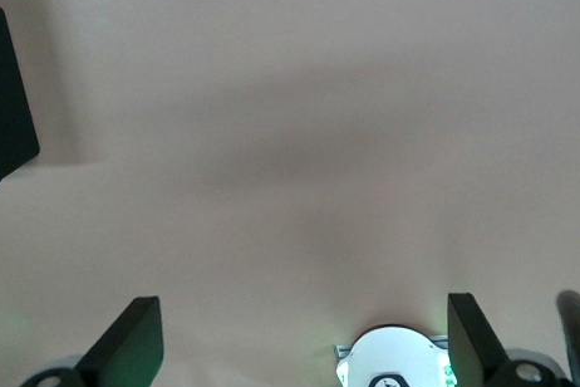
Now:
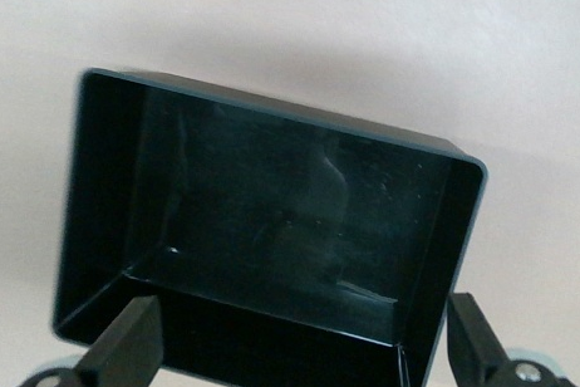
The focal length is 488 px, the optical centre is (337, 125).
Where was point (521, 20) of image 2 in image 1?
out of view
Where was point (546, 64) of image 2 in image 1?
out of view
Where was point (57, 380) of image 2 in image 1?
on the gripper
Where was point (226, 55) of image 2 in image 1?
out of view
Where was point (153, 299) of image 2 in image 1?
on the gripper
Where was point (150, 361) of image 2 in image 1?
on the gripper
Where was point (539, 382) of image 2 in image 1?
on the gripper
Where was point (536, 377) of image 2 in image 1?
on the gripper
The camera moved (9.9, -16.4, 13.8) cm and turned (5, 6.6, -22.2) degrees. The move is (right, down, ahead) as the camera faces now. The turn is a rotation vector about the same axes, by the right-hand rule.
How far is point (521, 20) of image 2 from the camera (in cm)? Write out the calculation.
Same point in image 1: out of view, so can't triangulate
Estimated depth ~ 42.4 cm
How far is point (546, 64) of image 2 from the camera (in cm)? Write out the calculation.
Same point in image 1: out of view, so can't triangulate
Estimated depth ~ 42.8 cm
